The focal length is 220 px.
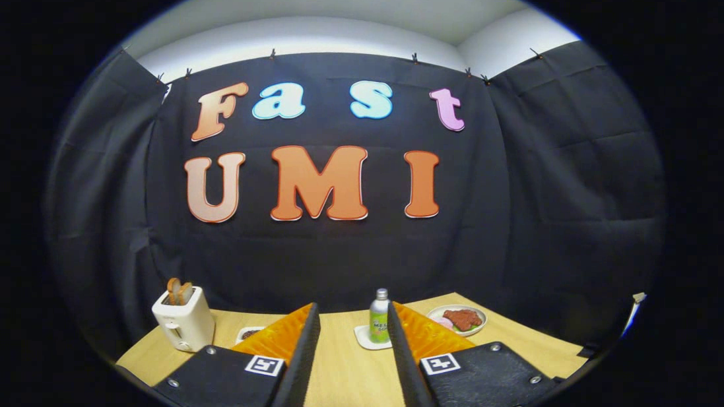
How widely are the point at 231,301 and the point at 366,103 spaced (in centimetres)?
106.6

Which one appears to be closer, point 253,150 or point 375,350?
point 375,350

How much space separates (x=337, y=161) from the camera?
0.750m

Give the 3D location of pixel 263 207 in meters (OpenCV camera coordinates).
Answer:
(-0.345, 0.012, 0.702)

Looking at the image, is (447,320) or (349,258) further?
(349,258)

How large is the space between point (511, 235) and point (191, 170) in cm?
146.1

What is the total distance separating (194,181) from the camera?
66.4cm

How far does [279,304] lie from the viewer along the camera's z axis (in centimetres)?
69.2

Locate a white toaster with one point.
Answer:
(184, 318)

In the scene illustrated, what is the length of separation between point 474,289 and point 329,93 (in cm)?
113.6

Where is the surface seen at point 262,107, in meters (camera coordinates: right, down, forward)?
(-0.387, -0.447, 0.714)

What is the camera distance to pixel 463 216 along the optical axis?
33.91 inches

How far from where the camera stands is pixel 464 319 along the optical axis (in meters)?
0.486

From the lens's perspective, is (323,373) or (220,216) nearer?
(323,373)

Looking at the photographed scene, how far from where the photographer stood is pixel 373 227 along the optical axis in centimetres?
76.7

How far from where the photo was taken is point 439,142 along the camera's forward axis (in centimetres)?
83.7

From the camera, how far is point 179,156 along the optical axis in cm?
65.1

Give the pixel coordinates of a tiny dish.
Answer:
(249,334)

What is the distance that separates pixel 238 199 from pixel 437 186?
759mm

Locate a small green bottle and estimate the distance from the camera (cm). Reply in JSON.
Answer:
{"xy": [379, 316], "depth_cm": 45.9}
